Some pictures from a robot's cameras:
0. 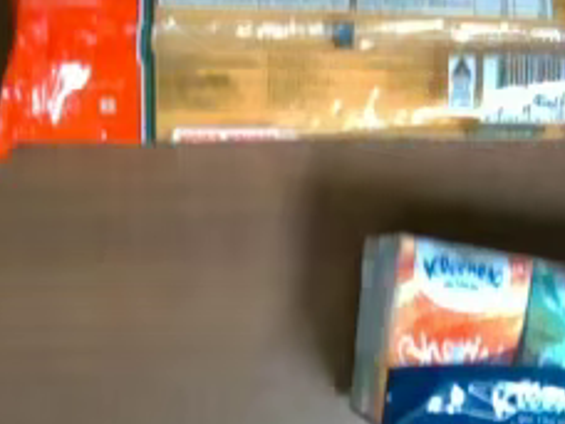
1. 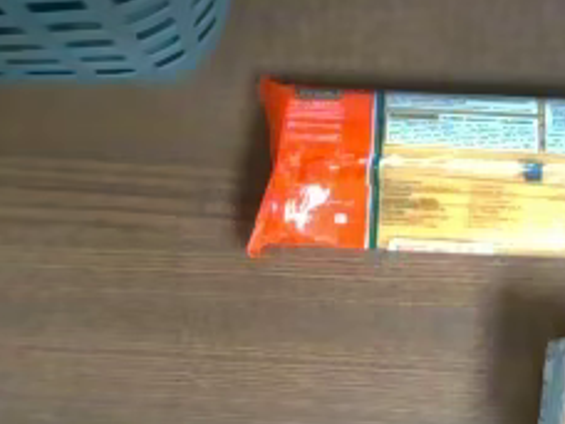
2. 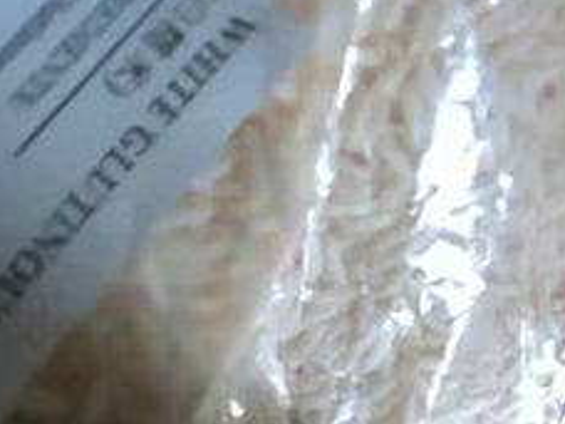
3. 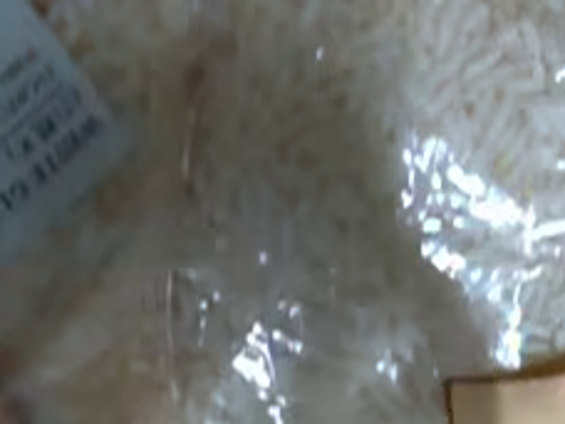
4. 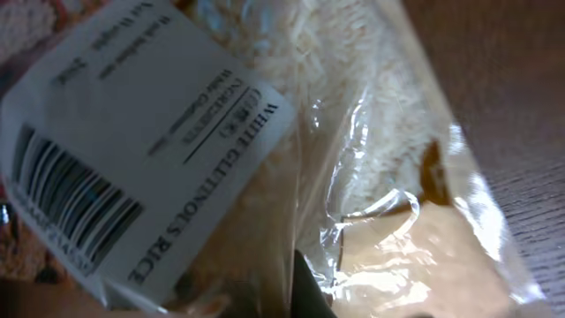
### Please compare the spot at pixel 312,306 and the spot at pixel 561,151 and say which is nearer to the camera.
spot at pixel 312,306

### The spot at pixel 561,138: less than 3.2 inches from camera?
Nope

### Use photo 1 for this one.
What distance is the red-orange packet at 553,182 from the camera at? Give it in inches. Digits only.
16

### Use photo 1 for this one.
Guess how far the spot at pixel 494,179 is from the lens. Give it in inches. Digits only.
16

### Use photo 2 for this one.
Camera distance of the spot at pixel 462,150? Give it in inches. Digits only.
4

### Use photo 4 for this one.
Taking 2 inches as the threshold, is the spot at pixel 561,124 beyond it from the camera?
Yep

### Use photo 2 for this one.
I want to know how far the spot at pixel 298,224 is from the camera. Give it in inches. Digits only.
4

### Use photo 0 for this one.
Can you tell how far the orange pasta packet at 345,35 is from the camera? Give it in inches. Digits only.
13

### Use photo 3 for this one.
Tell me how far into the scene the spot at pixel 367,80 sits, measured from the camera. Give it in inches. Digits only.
4

